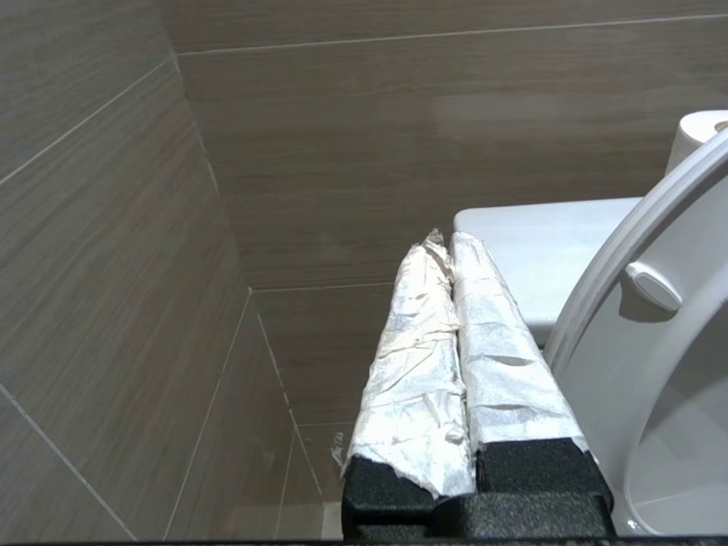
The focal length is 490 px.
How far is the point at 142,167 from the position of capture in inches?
17.16

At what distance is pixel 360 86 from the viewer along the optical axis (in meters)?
0.523

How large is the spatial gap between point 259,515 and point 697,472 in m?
0.542

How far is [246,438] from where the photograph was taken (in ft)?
2.135

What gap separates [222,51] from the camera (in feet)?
1.672

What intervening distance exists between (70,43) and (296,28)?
0.212 m

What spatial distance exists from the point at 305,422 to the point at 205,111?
1.848 ft

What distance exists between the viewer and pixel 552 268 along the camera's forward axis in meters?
0.410

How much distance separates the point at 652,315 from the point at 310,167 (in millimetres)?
402

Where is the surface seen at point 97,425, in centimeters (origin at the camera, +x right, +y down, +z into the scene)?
(-18.8, 10.8, 35.8)

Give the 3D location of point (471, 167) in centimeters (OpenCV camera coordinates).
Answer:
(12.6, -12.4, 57.2)

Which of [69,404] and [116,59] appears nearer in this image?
[69,404]

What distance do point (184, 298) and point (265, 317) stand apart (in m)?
0.235

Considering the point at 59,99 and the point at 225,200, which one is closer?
the point at 59,99

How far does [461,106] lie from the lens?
20.85 inches

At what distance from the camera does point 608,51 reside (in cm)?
48.4

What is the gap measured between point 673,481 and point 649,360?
0.582ft

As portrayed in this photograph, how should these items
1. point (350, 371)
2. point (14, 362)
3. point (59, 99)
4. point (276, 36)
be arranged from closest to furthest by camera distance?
point (14, 362), point (59, 99), point (276, 36), point (350, 371)

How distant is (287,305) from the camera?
718 millimetres

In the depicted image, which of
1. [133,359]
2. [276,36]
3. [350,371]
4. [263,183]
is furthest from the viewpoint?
[350,371]

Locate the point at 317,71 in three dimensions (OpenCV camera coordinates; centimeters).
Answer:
(-4.8, -20.8, 51.6)

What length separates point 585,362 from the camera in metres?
0.338

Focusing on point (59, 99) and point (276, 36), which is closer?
point (59, 99)
